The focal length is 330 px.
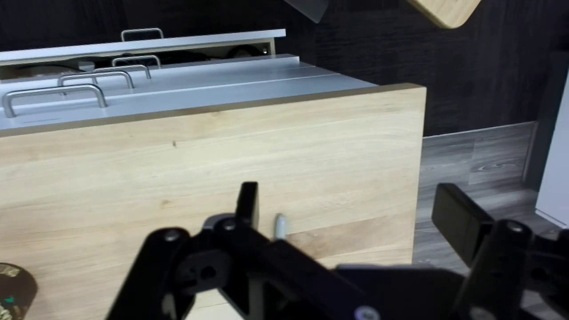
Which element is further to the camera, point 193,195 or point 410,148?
point 410,148

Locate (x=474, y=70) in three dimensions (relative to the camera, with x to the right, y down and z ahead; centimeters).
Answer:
(76.2, -36.6, 131.9)

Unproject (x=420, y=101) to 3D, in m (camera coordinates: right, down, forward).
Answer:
(0.144, -0.065, 0.352)

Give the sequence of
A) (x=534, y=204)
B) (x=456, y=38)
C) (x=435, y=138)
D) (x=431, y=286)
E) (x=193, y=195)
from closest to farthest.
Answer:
(x=431, y=286)
(x=193, y=195)
(x=456, y=38)
(x=435, y=138)
(x=534, y=204)

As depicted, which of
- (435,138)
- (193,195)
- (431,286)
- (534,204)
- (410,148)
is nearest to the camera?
(431,286)

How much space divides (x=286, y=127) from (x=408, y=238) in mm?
223

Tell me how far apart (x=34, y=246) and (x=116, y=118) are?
152 mm

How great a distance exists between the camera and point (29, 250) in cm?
32.3

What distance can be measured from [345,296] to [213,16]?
1138mm

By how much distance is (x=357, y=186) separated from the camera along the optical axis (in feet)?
1.23

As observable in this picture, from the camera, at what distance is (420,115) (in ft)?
1.18

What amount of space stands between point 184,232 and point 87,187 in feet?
0.84

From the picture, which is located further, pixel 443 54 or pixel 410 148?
pixel 443 54

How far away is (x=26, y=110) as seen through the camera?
0.40m

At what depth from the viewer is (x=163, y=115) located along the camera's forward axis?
312mm

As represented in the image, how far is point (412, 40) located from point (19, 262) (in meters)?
1.29

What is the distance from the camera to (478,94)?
1.36 metres

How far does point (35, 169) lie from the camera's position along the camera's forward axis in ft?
0.98

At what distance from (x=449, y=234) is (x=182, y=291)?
11.4 centimetres

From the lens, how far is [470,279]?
0.08 meters

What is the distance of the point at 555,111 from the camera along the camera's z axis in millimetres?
1373

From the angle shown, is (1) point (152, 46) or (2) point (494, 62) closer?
(1) point (152, 46)

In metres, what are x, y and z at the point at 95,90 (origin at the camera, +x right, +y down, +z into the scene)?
(-0.231, -0.086, 0.395)
